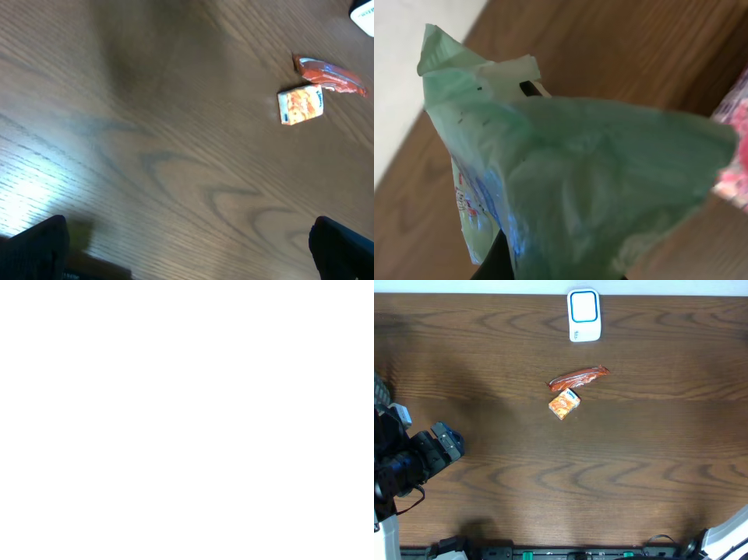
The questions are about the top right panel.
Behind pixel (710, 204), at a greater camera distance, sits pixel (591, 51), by 1.9 inches.
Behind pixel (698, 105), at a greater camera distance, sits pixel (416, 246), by 3.8 inches.
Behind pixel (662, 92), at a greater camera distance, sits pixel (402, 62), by 2.1 inches.
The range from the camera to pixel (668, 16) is 9.7 inches.
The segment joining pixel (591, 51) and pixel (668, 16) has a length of 3.0 inches.
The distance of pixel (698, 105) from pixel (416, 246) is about 14.7 inches.
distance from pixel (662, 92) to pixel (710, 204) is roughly 4.1 inches
